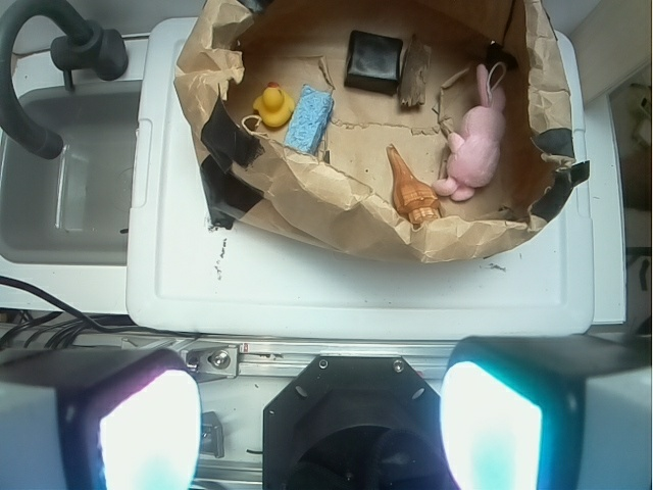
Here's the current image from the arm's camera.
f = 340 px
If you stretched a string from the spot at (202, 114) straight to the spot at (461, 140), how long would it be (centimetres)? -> 20.8 centimeters
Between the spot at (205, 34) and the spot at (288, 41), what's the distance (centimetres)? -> 12.6 centimeters
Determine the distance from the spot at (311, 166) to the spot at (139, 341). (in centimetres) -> 24.9 centimeters
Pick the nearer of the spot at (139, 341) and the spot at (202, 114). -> the spot at (202, 114)
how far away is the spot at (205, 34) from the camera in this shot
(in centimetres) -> 20.5 centimeters
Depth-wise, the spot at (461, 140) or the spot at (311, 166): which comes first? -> the spot at (311, 166)
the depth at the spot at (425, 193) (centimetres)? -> 27.4 centimeters
